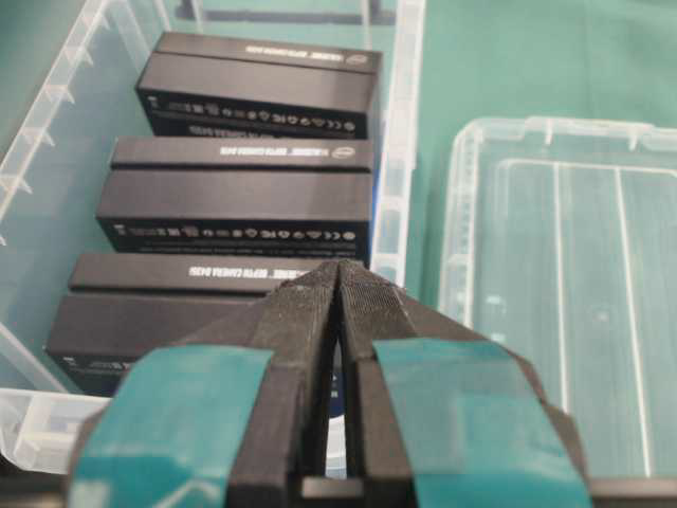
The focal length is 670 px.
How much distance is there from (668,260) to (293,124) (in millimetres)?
268

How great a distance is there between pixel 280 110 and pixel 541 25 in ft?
1.062

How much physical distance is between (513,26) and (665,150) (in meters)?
0.180

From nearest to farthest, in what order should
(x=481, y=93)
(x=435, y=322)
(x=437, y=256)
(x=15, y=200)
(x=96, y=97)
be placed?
1. (x=435, y=322)
2. (x=15, y=200)
3. (x=96, y=97)
4. (x=437, y=256)
5. (x=481, y=93)

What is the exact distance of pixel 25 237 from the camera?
12.16 inches

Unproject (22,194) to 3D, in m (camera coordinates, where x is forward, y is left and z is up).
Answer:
(0.305, 0.138, 0.025)

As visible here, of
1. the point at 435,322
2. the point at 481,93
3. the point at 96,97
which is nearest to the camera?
the point at 435,322

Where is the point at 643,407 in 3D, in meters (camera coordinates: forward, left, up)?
(0.395, -0.187, -0.094)

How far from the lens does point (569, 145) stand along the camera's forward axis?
508 mm

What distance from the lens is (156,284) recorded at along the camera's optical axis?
322 millimetres

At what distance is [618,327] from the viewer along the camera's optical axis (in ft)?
1.396

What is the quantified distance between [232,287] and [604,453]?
0.234 m

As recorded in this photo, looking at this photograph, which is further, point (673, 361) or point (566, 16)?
point (566, 16)

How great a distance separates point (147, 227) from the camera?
0.347 m

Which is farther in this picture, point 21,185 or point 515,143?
point 515,143

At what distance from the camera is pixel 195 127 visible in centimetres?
41.4

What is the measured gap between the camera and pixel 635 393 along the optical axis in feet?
1.314

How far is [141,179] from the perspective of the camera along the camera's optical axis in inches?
13.91

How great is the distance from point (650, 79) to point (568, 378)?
0.286 metres

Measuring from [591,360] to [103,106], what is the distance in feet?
1.067

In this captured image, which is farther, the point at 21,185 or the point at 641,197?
the point at 641,197

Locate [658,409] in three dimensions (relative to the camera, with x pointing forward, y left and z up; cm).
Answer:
(39.4, -19.5, -9.4)

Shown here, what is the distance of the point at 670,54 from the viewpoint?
566mm
